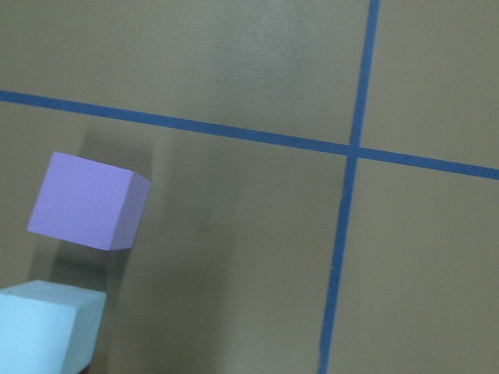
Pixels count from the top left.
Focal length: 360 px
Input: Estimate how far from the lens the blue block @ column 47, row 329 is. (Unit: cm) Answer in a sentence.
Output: Seen from the camera, the blue block @ column 47, row 329 lies at a depth of 23.5 centimeters.
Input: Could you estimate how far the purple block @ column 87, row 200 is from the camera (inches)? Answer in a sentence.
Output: From where the picture was taken, the purple block @ column 87, row 200 is about 10.2 inches away.
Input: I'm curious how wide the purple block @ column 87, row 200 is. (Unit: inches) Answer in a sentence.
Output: The estimated width of the purple block @ column 87, row 200 is 3.1 inches.
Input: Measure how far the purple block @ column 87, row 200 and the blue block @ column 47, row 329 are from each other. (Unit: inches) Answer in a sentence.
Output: The direct distance between the purple block @ column 87, row 200 and the blue block @ column 47, row 329 works out to 3.5 inches.
